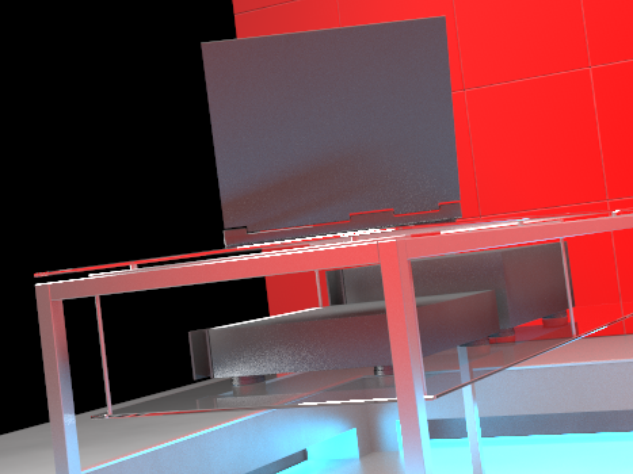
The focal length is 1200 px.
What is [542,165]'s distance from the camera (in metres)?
4.55

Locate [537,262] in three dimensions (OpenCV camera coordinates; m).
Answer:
(0.44, 0.05, 2.38)

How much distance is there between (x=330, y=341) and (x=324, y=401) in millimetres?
259

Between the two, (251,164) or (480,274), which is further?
(480,274)

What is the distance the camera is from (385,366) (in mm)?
1782

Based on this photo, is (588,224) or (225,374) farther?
(588,224)

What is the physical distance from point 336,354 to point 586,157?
2.88 m

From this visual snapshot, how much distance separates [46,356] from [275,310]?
3.47 meters

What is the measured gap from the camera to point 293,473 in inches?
150

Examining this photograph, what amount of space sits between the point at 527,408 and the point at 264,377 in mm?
2026

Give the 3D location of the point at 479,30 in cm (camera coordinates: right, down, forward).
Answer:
(63, -80, 464)

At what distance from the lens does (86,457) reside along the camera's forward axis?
2.96 meters

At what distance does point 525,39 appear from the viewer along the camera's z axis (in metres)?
4.56

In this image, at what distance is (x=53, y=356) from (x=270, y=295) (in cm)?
348

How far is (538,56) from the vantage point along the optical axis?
14.9 feet

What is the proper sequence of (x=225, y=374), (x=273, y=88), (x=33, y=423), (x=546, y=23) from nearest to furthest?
1. (x=273, y=88)
2. (x=225, y=374)
3. (x=33, y=423)
4. (x=546, y=23)

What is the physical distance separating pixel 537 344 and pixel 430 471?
2.03ft

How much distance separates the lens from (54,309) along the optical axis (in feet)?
5.43

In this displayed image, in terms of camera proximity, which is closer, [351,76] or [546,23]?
[351,76]

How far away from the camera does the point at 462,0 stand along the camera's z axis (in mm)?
4668

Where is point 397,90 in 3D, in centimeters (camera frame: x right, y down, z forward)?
(11, -20, 166)

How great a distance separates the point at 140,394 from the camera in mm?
4271

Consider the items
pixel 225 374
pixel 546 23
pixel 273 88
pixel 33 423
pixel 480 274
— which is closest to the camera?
pixel 273 88
